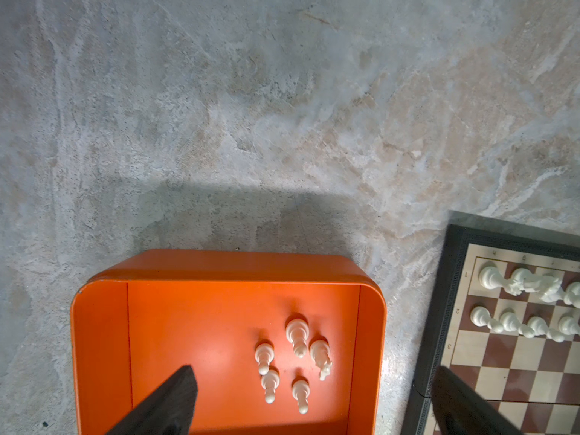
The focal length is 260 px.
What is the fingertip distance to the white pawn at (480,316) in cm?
I estimate 18.9cm.
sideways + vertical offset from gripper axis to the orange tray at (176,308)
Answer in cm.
The gripper should go 10.5cm to the left and 5.2cm down.
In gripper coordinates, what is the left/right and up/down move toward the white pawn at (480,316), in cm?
Aligning the claw with the white pawn at (480,316) in the end effector's frame takes 14.4cm to the right and 6.9cm down.
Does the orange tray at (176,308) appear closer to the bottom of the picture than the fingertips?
No.
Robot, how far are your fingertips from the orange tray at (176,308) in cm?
15.0cm from the fingertips.
